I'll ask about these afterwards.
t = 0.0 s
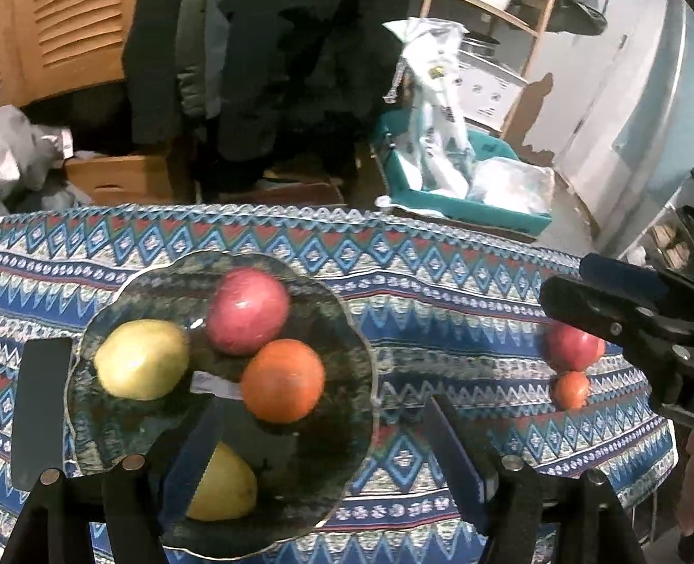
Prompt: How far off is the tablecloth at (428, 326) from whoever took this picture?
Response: 30.2 cm

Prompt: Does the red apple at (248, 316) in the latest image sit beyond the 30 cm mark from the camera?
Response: no

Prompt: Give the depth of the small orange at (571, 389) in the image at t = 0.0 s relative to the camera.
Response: 28.5 cm

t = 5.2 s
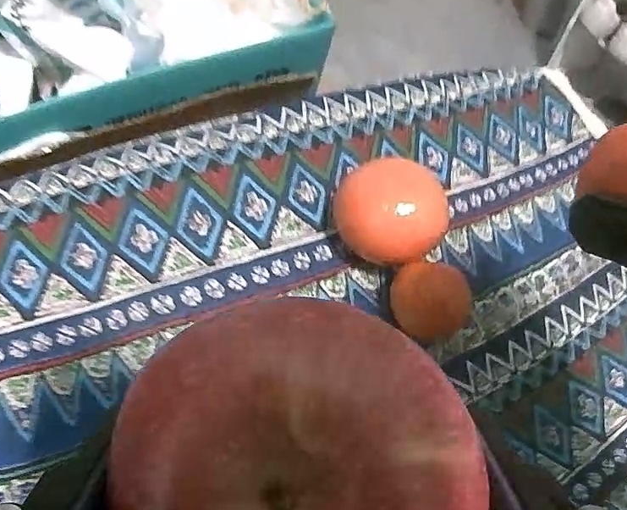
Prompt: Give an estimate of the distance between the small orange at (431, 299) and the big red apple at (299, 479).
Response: 21.2 cm

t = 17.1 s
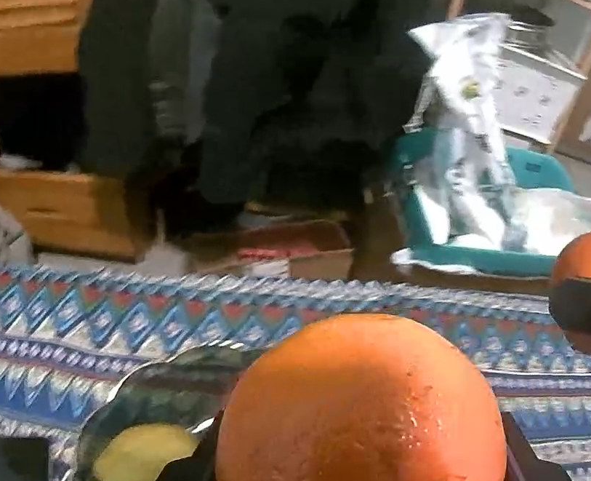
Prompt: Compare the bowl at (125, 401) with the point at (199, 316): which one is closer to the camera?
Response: the bowl at (125, 401)

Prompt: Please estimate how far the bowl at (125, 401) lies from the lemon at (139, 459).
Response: 5.8 cm

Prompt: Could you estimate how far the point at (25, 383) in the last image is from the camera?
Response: 33.0 cm

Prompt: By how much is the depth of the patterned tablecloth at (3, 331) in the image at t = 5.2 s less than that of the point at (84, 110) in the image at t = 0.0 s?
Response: 27.5 cm

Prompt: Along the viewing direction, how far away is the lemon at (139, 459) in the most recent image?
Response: 25.9 cm

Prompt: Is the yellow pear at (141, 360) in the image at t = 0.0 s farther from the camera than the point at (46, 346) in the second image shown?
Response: no

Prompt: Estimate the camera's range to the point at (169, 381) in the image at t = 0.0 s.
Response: 20.6 cm

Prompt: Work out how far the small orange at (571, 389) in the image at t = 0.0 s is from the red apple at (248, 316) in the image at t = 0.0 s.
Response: 34.7 cm

